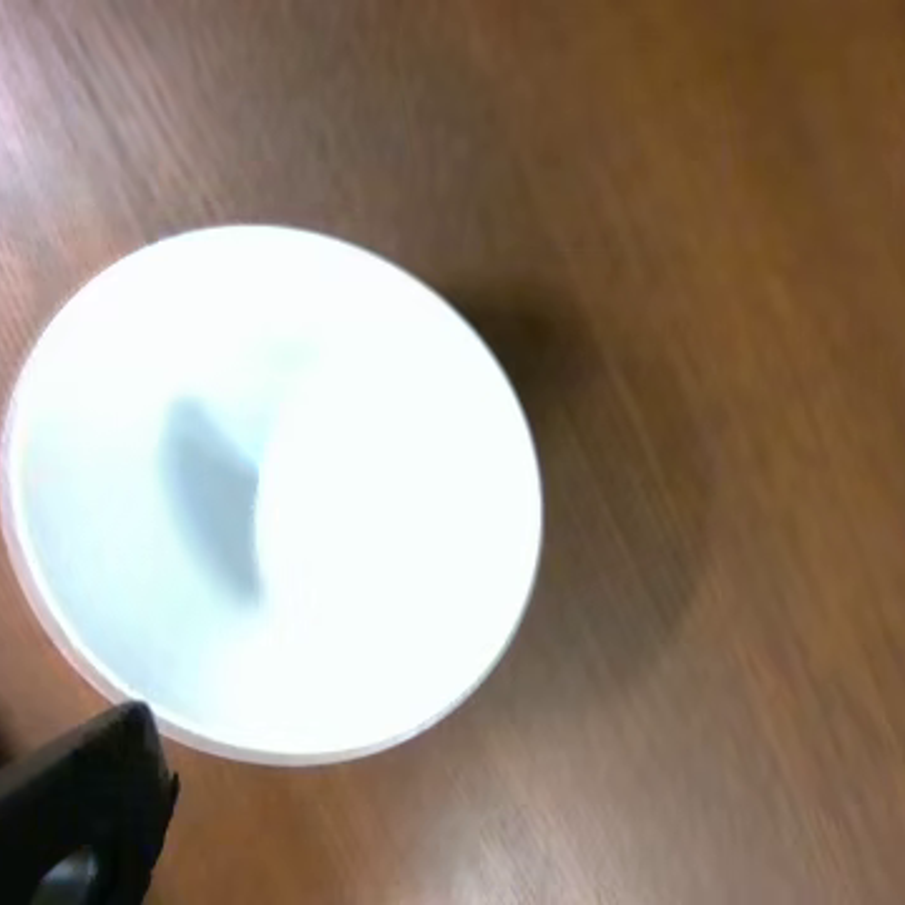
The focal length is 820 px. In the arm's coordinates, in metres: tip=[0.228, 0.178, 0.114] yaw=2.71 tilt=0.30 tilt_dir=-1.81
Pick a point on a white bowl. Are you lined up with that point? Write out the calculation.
White bowl: at (267, 473)
Going straight down, the gripper lands at: (587, 505)
Offset right in the image ≈ -0.087 m
Offset up in the image ≈ 0.006 m
Image right, in the arm's axes = (cos(yaw), sin(yaw)) = (cos(2.71), sin(2.71)) = (-0.908, 0.418)
Image up, in the arm's axes = (-sin(yaw), cos(yaw)) = (-0.418, -0.908)
Move = offset right · image right + offset up · image up = -0.087 · (-0.908, 0.418) + 0.006 · (-0.418, -0.908) = (0.076, -0.042) m
Goal = tip + move = (0.228, 0.178) + (0.076, -0.042) = (0.304, 0.136) m
Length of the move = √(0.076² + (-0.042)²) = 0.087 m
Lined up (within 0.02 m)? 0.087 ≥ 0.02, so no
